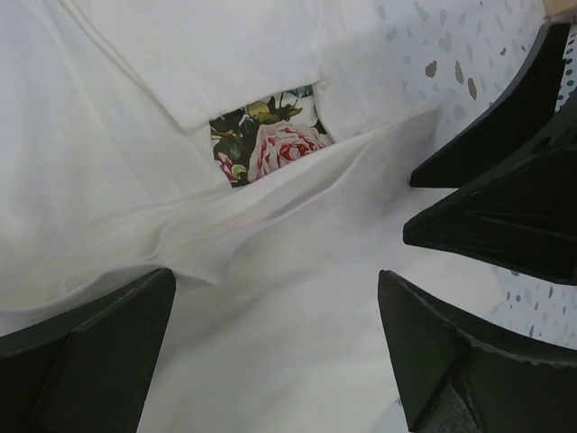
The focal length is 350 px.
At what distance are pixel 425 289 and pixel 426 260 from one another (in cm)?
2.2

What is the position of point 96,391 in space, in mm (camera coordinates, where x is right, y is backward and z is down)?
(-50, -88, 44)

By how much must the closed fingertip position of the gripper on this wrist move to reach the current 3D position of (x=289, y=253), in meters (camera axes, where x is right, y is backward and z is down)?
(0.006, -0.060, -0.005)

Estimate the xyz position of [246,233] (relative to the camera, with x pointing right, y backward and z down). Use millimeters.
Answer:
(-26, -188, 7)

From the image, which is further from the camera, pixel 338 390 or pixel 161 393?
pixel 338 390

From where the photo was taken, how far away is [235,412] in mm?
190

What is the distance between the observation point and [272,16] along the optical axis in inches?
8.27

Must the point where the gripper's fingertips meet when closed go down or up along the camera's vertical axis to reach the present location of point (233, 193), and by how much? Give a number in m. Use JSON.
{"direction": "up", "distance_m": 0.038}

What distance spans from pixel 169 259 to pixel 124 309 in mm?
60

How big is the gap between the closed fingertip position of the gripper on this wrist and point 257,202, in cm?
5.3

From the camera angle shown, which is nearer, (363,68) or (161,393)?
(161,393)

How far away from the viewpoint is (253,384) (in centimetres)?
19.7

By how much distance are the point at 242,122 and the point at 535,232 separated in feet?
0.520

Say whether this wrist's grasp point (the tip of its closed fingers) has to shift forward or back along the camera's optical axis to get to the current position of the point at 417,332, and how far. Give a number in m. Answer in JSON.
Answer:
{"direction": "back", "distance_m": 0.045}

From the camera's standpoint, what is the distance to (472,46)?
32.5cm

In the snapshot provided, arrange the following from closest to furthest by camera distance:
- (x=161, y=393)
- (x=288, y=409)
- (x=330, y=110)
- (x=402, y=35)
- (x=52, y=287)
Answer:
(x=52, y=287) → (x=161, y=393) → (x=288, y=409) → (x=330, y=110) → (x=402, y=35)

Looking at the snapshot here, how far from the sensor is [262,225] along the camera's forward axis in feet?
0.639

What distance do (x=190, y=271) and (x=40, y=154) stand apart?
0.081m

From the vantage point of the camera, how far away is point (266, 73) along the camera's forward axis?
20.7cm

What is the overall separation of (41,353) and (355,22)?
0.854 ft

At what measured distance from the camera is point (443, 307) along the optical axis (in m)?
0.102

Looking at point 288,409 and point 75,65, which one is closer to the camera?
point 75,65

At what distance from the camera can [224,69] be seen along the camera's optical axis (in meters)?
0.193

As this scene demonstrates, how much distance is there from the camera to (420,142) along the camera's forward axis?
26.5cm

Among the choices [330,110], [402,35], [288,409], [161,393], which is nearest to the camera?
[161,393]

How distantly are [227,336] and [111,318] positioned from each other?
0.335ft

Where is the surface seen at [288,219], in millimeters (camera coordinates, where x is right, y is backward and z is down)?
(-3, -205, 0)
